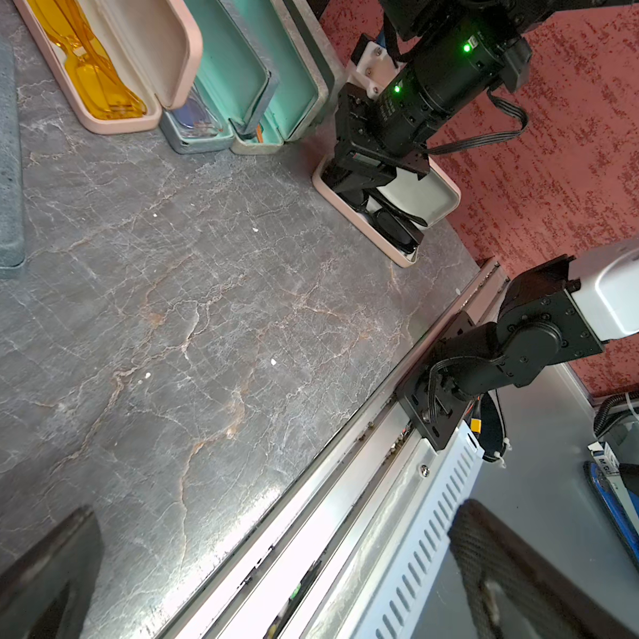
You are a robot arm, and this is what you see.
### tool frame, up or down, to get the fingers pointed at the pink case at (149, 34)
up

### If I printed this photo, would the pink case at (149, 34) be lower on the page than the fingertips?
no

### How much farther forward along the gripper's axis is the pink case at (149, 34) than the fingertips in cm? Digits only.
33.4

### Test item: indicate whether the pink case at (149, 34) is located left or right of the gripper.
left

